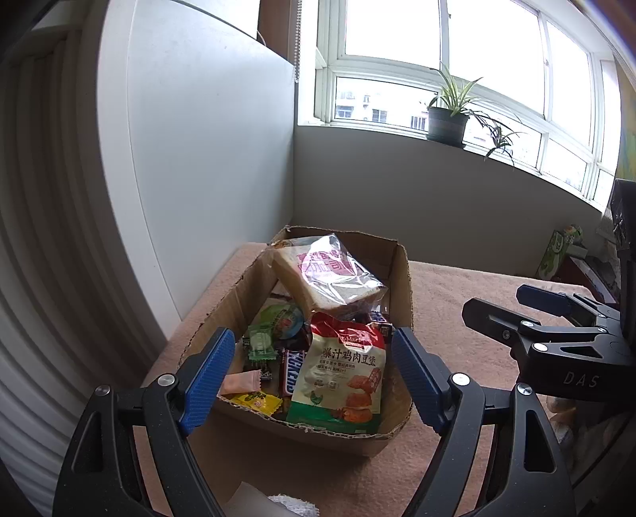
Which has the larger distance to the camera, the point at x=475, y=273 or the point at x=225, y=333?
The point at x=475, y=273

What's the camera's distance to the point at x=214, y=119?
0.274 m

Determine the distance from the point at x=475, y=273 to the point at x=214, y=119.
0.481 m

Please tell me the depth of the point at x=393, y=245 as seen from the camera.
0.313 m

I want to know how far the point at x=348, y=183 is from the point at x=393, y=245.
0.485 m

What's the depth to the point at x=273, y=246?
0.300 m

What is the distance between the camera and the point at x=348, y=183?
0.740 m

